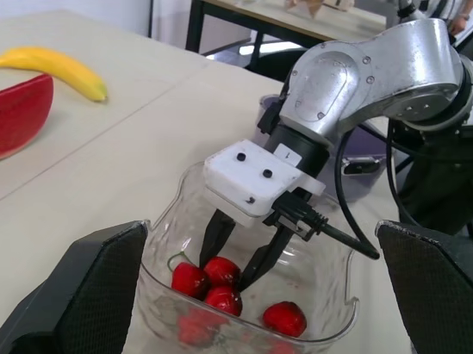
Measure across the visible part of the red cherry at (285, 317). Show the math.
Physical size ~ 3.3 cm
Opposite edges: (265, 310), (306, 324)
Size in pixels = sqrt((306 - 265)**2 + (324 - 310)**2) = 43 px
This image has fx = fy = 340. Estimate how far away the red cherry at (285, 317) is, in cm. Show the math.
Depth = focal length * physical size / size in pixels = 340 * 3.3 / 43 = 26.1 cm
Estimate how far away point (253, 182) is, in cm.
18.6
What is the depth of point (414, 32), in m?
0.211
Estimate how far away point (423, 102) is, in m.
0.222
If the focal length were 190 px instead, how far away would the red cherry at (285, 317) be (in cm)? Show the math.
Depth = focal length * physical size / size in pixels = 190 * 3.3 / 43 = 14.6 cm
